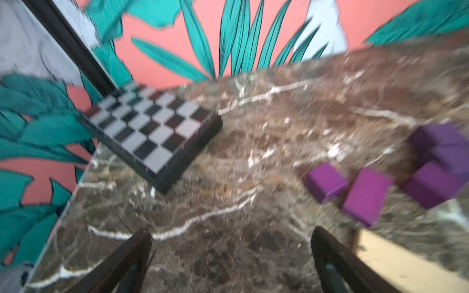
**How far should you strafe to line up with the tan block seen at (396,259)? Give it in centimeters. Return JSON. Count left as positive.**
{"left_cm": -14}

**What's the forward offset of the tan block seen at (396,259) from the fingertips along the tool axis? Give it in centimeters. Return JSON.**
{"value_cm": 2}

